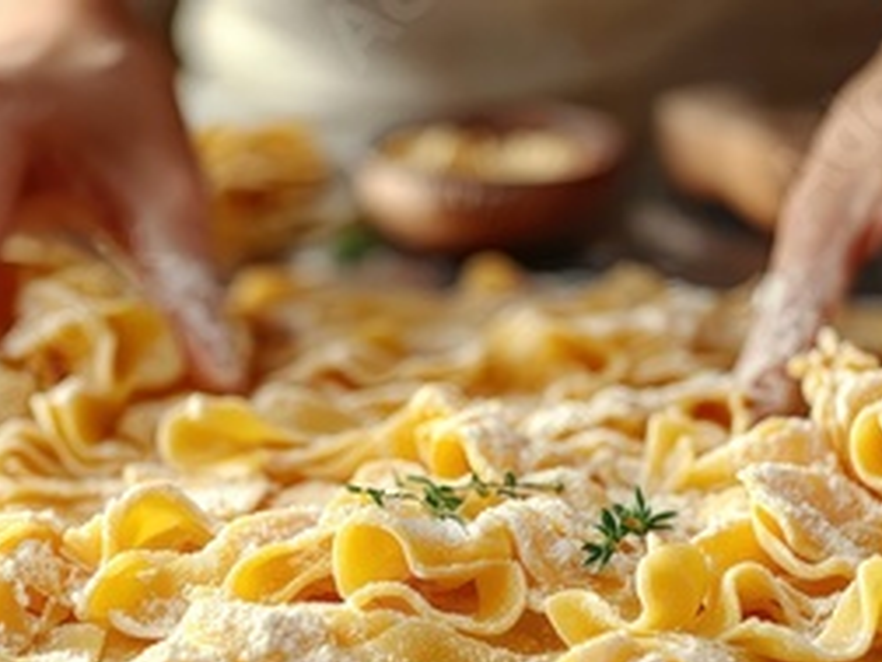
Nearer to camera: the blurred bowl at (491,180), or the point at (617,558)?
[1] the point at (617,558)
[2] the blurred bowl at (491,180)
1
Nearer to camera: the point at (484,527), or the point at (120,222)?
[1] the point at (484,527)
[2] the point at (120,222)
1
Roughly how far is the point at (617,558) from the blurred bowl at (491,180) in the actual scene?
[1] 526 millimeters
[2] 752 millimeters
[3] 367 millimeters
3
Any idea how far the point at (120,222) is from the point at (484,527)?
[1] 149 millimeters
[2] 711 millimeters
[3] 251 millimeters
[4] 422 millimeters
3
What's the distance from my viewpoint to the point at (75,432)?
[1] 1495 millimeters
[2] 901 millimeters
2
